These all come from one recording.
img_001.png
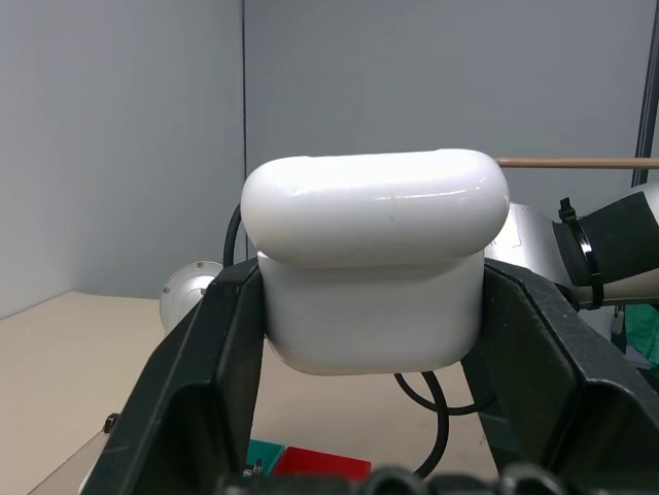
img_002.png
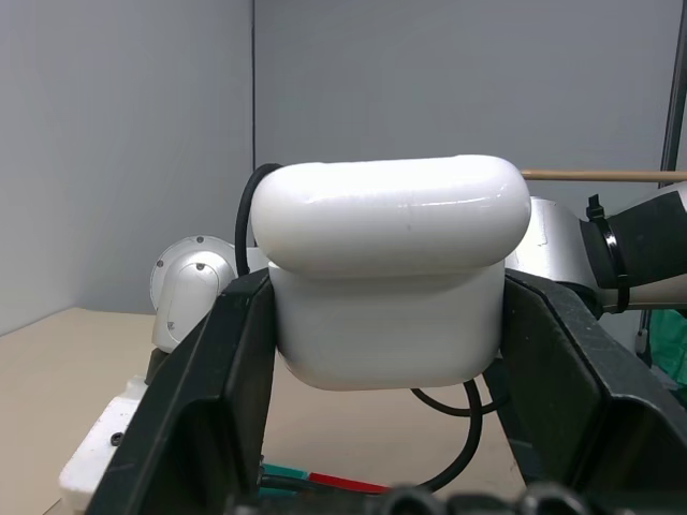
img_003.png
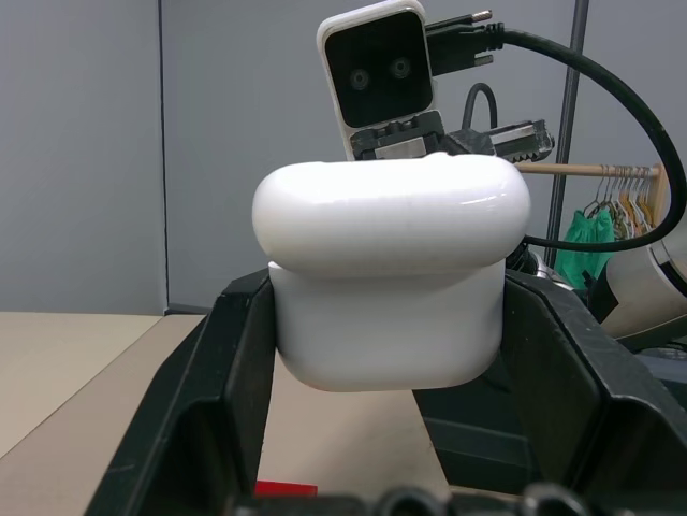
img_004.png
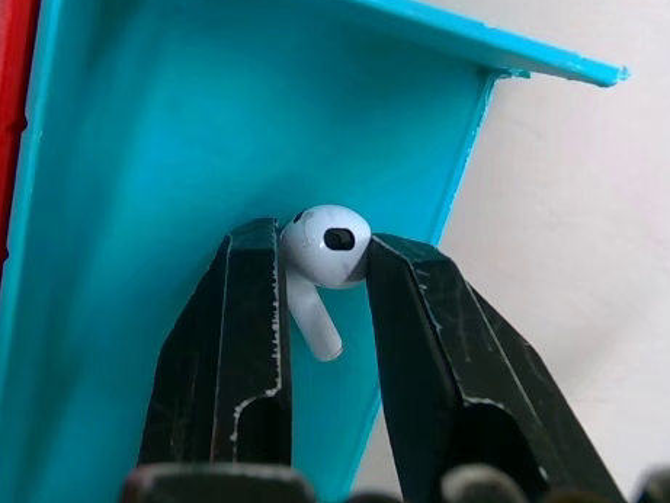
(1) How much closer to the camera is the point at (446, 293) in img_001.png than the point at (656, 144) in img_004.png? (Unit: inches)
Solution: 2.0in
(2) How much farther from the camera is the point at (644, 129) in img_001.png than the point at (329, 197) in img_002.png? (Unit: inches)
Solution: 38.0in
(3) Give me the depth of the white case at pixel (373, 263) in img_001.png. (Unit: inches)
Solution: 3.1in
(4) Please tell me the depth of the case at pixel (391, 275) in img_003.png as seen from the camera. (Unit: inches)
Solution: 3.4in
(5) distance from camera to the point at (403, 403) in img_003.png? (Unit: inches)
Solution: 17.9in
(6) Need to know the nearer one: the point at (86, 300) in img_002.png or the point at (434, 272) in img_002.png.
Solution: the point at (434, 272) in img_002.png
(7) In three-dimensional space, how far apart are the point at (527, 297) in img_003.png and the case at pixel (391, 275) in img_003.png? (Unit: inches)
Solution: 1.0in
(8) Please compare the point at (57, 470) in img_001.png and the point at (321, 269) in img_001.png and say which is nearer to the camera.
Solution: the point at (321, 269) in img_001.png
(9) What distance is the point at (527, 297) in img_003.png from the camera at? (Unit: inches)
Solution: 3.2in
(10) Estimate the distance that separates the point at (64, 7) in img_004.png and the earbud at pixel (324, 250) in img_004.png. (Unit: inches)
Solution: 2.1in
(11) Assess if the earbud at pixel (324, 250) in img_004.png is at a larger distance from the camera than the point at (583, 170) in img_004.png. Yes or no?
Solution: no
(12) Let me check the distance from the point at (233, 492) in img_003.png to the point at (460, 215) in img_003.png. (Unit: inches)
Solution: 2.4in
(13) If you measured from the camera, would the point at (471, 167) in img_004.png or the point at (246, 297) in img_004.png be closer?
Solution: the point at (246, 297) in img_004.png
